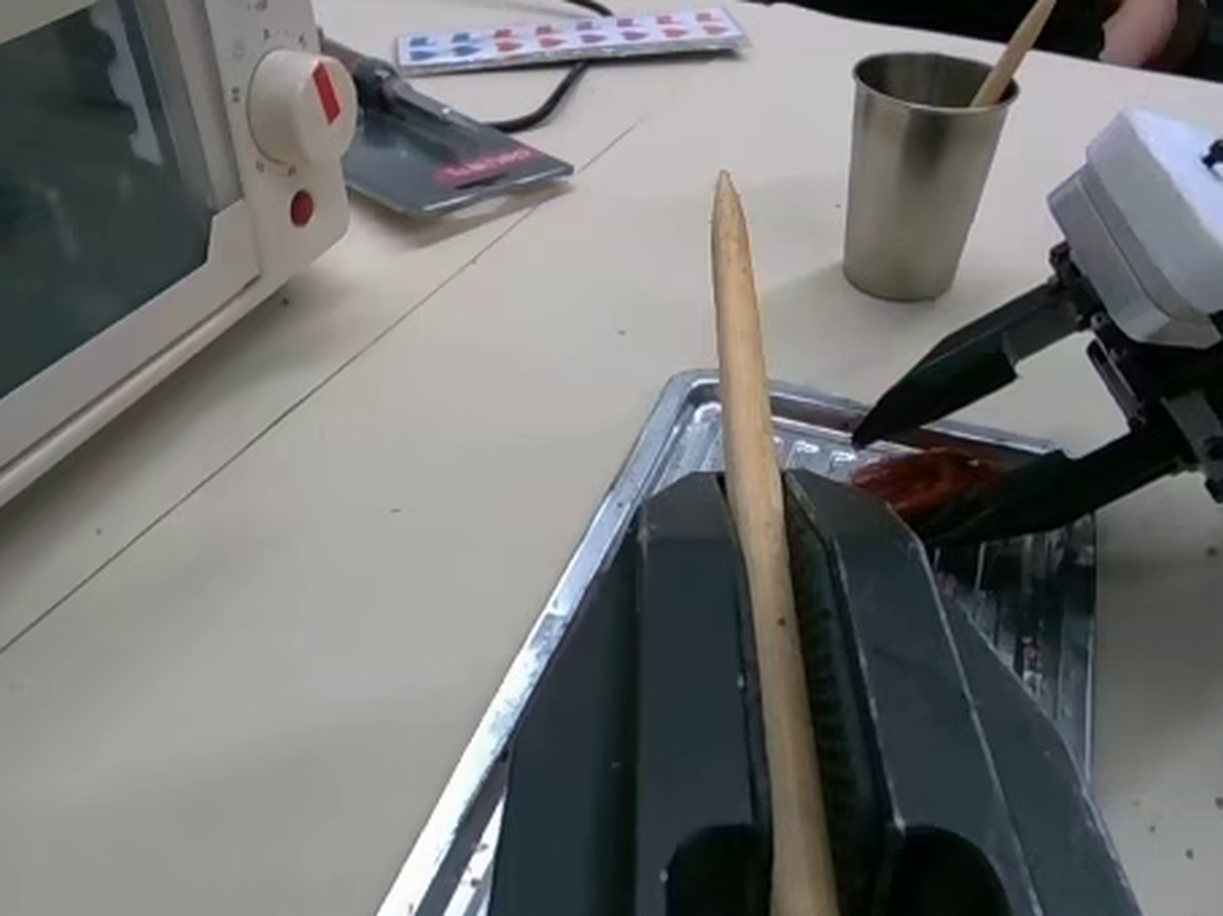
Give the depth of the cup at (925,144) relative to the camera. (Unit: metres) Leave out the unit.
0.413
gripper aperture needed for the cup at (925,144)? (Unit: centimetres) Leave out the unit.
5.3
